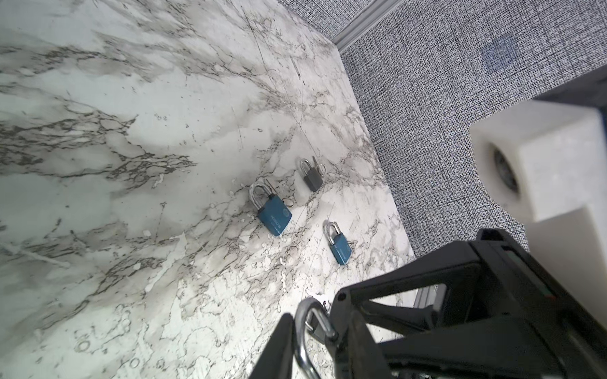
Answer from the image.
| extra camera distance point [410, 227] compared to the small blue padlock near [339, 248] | 36.0 cm |
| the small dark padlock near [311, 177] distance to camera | 36.4 cm |
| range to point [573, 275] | 8.2 cm |
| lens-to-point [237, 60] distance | 33.6 cm |
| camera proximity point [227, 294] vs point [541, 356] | Point [541, 356] |
